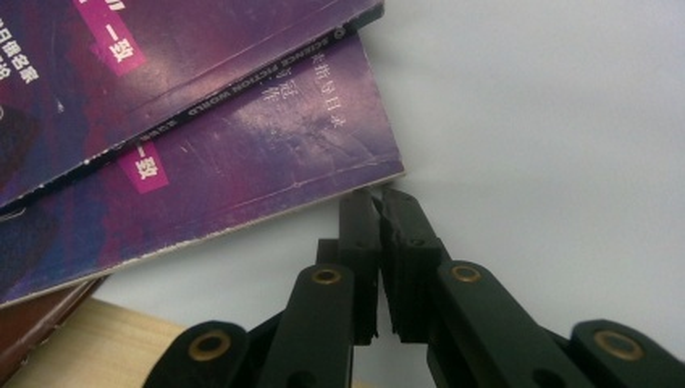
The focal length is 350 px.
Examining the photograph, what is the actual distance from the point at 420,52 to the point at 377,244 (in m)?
0.09

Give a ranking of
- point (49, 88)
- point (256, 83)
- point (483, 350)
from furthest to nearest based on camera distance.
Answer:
point (49, 88) > point (256, 83) > point (483, 350)

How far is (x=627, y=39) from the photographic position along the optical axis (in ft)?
0.42

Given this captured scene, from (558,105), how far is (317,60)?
0.306 feet

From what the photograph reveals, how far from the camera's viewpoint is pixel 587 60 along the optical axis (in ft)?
0.43

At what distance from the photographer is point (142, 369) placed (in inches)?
5.51

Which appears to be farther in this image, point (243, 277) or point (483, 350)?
point (243, 277)

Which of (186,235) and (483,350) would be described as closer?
(483,350)

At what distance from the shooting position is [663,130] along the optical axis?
12.6cm

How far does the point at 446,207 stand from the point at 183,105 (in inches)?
3.96

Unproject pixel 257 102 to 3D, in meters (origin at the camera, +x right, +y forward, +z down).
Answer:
(-0.024, 0.102, -0.027)

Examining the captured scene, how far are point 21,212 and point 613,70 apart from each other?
22.6 cm

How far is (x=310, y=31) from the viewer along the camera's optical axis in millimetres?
113

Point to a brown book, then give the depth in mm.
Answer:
[31, 322], 135 mm

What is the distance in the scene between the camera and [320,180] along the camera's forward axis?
3.93 inches

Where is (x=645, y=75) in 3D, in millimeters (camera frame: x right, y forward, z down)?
(111, 128, -44)

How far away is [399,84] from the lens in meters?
0.14

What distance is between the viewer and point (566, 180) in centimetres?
12.9
